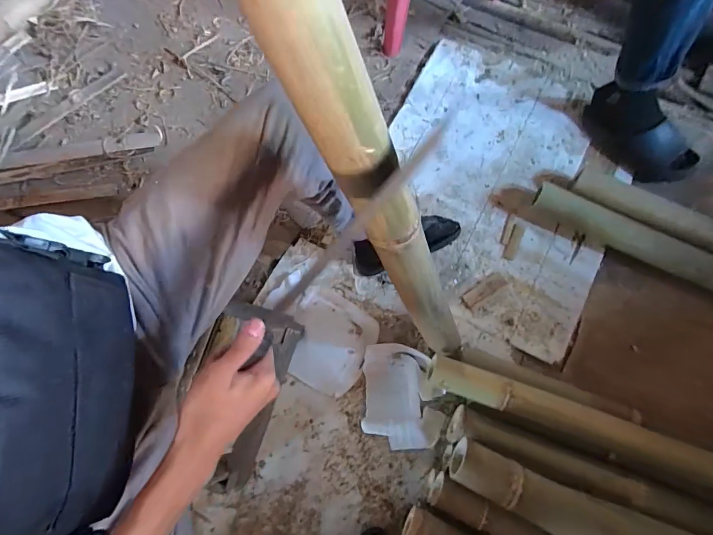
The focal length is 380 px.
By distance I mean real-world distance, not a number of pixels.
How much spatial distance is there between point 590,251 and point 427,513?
67.2 cm

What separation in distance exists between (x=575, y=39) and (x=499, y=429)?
1.085m

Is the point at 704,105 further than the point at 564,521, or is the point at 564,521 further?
the point at 704,105

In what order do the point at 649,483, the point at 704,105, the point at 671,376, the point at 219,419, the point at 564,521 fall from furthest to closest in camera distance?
the point at 704,105
the point at 671,376
the point at 649,483
the point at 564,521
the point at 219,419

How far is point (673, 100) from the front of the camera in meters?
1.044

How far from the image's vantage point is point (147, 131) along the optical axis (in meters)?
1.011

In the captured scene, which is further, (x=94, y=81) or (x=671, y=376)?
(x=94, y=81)

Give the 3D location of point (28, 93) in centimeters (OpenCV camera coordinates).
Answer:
(-91.7, -48.7, 105.3)

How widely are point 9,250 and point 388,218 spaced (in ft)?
1.077

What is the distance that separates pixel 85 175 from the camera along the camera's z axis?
976 millimetres

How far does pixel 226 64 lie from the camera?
1069 mm

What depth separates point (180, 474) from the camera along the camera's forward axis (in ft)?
1.007

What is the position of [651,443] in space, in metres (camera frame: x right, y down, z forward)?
(0.536, 0.319, 0.684)

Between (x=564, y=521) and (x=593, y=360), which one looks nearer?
(x=564, y=521)

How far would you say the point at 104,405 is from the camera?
33.1 centimetres

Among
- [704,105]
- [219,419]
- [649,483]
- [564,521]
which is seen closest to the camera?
[219,419]

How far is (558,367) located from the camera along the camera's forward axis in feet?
2.671

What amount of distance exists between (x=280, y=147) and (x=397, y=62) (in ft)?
2.559

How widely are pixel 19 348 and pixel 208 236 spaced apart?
235 mm

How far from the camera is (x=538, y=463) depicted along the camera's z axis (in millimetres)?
711

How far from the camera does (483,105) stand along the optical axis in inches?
40.10

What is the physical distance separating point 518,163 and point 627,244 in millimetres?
312

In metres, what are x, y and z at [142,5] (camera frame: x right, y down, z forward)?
(-0.666, -0.815, 1.168)
